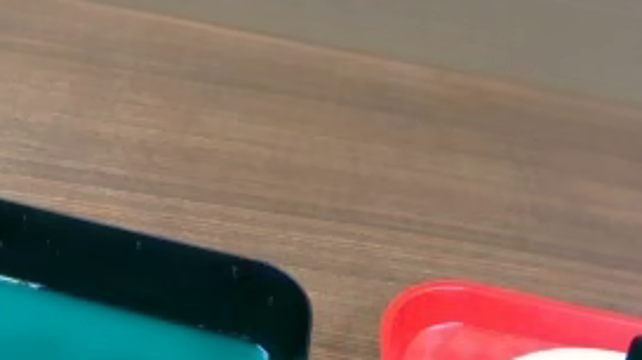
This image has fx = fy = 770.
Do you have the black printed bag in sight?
no

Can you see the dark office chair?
no

